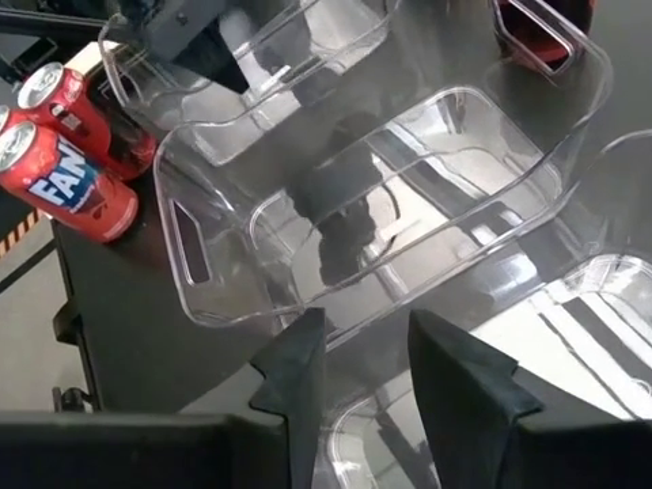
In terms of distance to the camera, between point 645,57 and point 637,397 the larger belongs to point 645,57.
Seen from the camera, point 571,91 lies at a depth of 33.0 cm.
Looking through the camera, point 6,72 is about 229.9 cm away.
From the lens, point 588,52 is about 32.4 cm away.
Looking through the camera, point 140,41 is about 27.0 cm away.
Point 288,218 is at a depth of 38.6 cm.
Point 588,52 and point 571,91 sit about 3.0 cm from each other.
